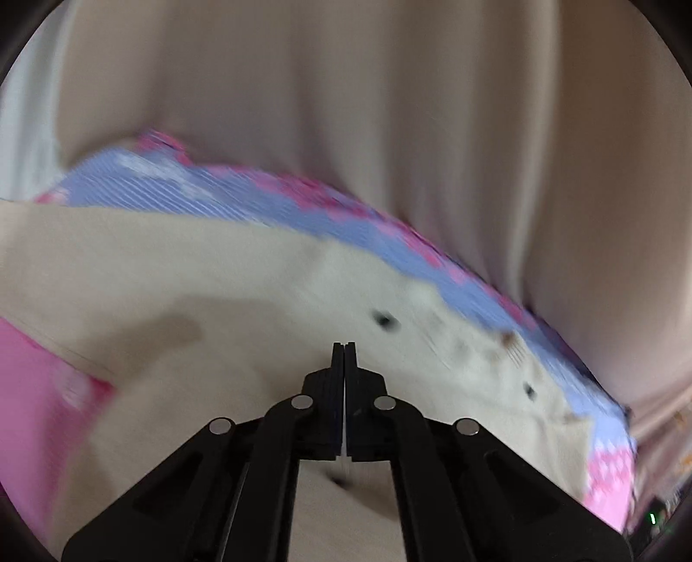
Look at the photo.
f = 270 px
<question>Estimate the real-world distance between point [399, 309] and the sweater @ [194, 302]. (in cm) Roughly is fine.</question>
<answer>19</answer>
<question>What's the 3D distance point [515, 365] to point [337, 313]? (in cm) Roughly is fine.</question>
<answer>24</answer>
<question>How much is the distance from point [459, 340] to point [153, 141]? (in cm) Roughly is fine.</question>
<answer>51</answer>
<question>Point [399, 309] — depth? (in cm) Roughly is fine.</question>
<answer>26</answer>
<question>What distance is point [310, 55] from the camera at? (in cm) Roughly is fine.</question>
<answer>21</answer>
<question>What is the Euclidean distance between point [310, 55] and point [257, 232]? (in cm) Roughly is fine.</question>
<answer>21</answer>
